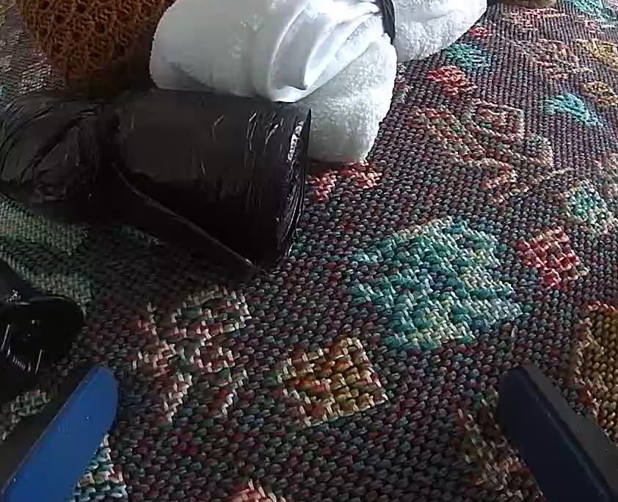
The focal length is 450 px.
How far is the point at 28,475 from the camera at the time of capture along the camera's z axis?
63mm

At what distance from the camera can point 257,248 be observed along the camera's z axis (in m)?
0.119

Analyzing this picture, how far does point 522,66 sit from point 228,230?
184 millimetres

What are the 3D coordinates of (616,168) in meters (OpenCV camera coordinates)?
(0.133, -0.035, 0.161)

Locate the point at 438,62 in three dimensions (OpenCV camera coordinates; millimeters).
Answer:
(63, -91, 200)

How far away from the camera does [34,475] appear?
65 millimetres

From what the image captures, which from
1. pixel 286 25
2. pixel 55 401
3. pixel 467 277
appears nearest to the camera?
pixel 55 401

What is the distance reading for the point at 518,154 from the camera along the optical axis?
0.535 feet

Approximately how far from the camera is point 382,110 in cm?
15.1

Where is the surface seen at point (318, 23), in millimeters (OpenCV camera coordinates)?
(3, -64, 115)

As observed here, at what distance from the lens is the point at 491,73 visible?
0.197 meters

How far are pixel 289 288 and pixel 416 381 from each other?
0.044m

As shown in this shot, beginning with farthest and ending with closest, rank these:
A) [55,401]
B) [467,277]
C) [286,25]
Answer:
1. [467,277]
2. [286,25]
3. [55,401]

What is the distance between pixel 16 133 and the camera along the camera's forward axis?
4.72 inches

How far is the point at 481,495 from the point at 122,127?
0.444ft

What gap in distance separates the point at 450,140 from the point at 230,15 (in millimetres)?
98

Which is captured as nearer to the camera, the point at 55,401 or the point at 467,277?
the point at 55,401

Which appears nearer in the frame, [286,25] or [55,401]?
[55,401]

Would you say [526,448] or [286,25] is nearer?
[526,448]

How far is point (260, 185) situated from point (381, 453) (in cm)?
7.3

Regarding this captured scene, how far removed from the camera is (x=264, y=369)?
4.53 inches

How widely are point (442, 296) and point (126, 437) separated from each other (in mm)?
96

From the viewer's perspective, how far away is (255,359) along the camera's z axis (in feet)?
0.381
